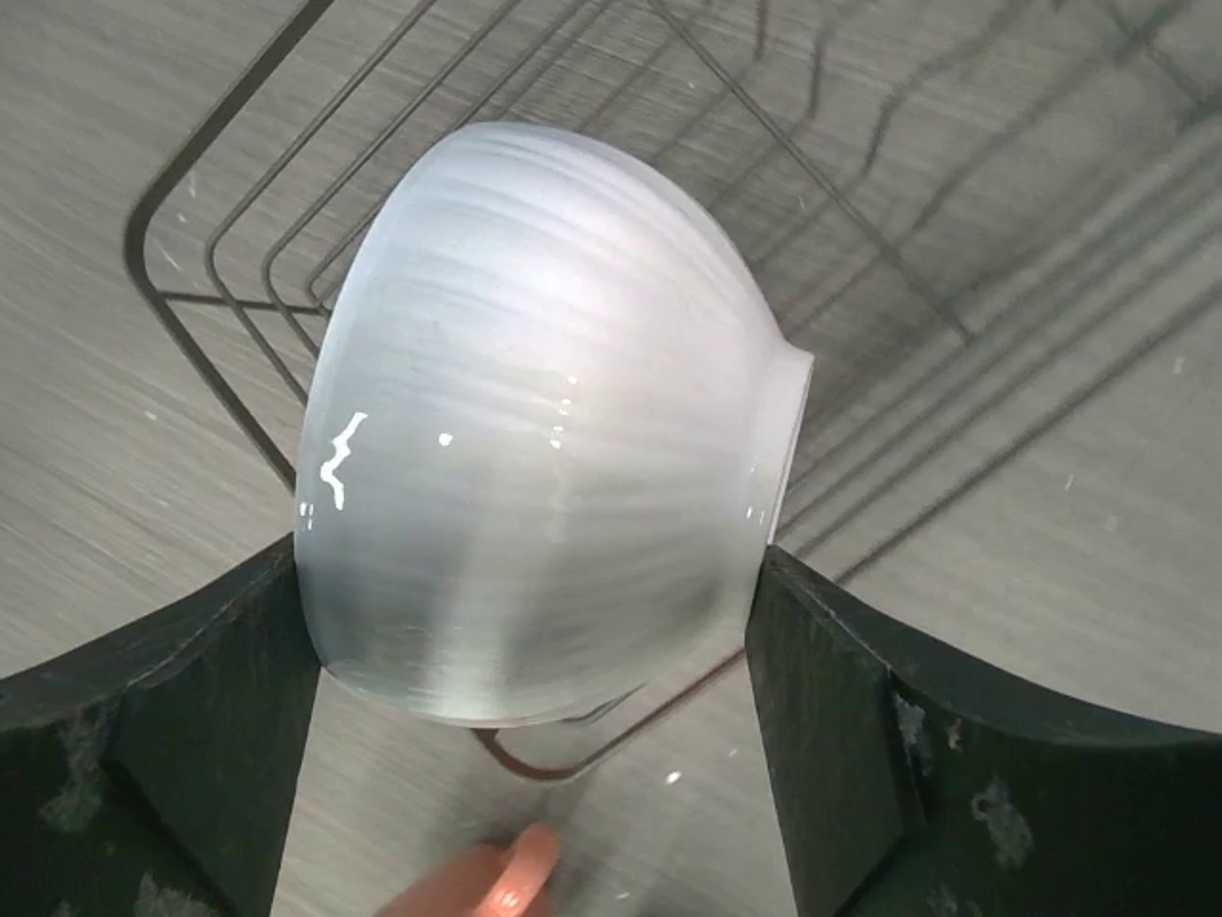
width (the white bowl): 7 cm
